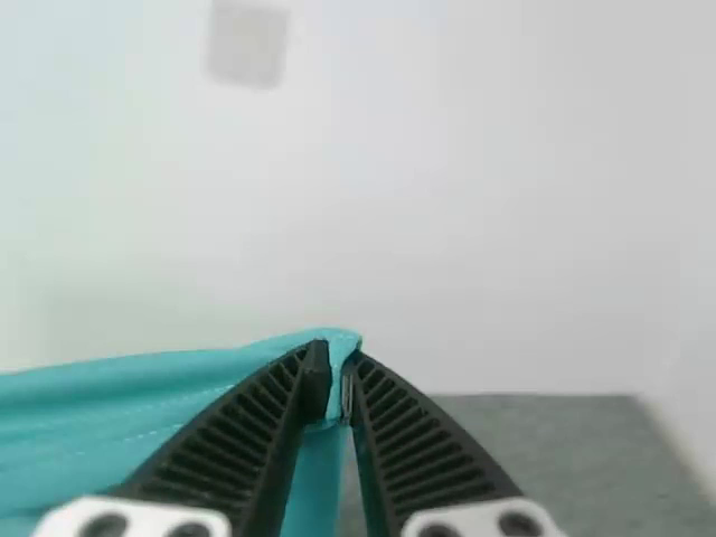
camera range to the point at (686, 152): 20 inches
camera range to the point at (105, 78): 16 inches
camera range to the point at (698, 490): 21 inches
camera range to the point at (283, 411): 4 inches
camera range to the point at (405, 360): 23 inches
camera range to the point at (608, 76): 18 inches
